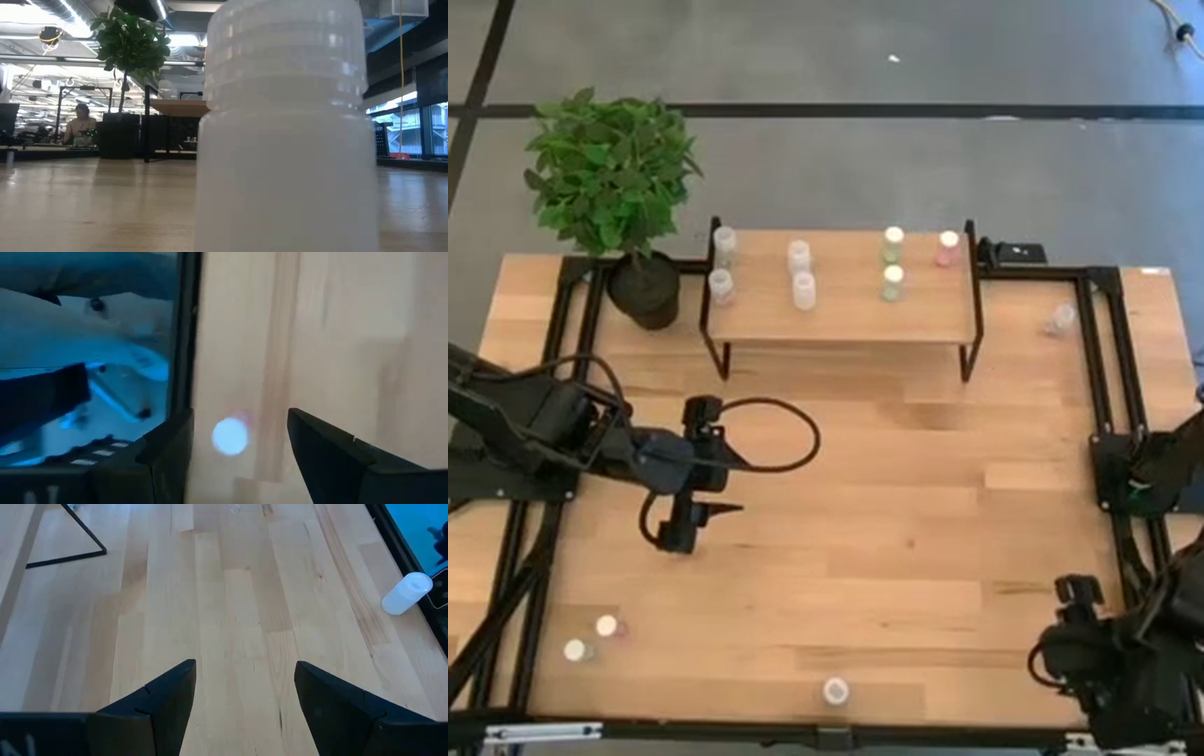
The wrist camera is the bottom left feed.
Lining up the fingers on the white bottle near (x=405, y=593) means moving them 222 millimetres to the right and 4 millimetres up.
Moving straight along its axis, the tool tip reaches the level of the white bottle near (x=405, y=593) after 194 millimetres.
